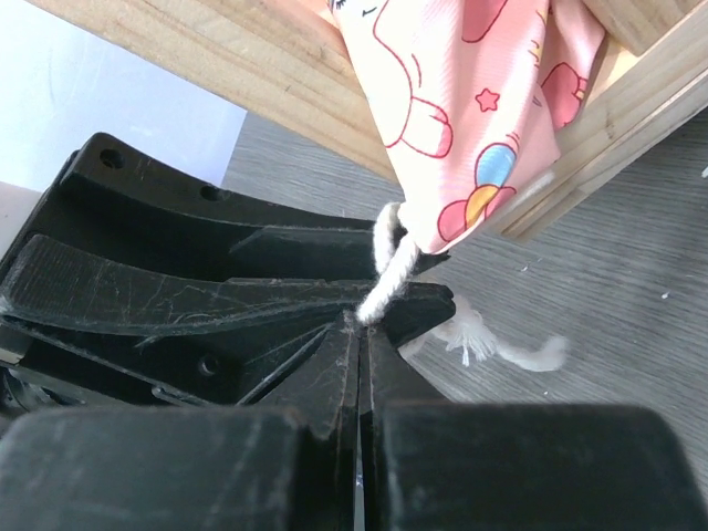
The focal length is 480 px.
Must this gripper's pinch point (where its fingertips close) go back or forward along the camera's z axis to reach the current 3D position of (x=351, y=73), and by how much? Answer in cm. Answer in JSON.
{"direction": "back", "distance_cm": 3.3}

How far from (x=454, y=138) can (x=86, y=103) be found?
669 millimetres

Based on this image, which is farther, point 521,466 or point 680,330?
point 680,330

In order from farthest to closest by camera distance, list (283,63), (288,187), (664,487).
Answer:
(288,187) → (283,63) → (664,487)

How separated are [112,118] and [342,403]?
0.700 metres

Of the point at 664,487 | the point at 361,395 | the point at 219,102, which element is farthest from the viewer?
the point at 219,102

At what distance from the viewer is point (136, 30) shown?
99mm

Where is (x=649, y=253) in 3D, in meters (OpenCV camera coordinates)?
(0.146, -0.006, 0.229)

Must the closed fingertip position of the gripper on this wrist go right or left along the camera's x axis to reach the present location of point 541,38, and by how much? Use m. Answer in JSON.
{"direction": "right", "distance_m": 0.045}

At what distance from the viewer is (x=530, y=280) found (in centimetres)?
27.7

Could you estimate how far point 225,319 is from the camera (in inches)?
5.28

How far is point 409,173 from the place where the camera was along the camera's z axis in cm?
12.0

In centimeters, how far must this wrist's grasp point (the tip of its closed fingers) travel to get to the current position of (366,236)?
3.0

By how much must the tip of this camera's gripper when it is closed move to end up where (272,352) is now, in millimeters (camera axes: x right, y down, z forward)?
(-28, 8, 3)

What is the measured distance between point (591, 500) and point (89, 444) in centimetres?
3.4

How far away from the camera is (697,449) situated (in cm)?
19.5

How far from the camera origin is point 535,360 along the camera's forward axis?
25.8 cm

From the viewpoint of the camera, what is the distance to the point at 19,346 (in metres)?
0.134

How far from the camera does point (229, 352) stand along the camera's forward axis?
0.153 metres

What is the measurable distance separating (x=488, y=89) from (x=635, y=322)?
0.167 m

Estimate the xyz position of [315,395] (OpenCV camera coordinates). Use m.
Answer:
(-0.007, 0.023, 0.086)

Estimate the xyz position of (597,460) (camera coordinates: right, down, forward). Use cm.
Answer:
(1.7, 1.3, 3.2)

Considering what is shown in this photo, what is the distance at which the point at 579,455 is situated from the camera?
0.032 m

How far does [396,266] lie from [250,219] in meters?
0.057

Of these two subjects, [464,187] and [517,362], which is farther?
[517,362]

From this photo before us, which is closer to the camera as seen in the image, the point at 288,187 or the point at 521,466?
the point at 521,466
